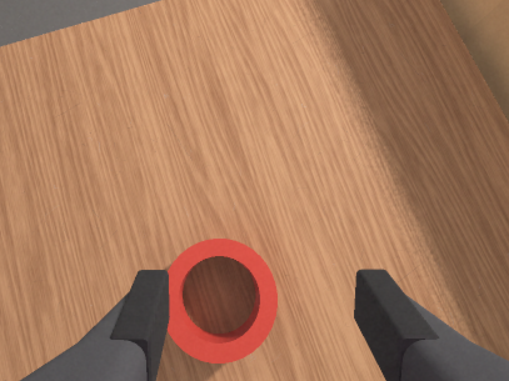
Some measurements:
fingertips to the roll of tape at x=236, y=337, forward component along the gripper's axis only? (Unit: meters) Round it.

The roll of tape at x=236, y=337 is 0.24 m ahead.

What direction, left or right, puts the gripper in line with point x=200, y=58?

Left.

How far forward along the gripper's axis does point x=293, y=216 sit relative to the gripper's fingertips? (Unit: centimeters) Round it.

33 cm.

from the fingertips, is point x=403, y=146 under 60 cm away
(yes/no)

yes

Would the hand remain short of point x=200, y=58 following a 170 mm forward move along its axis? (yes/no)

yes

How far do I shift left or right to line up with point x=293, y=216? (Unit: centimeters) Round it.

That's 6 cm to the right.

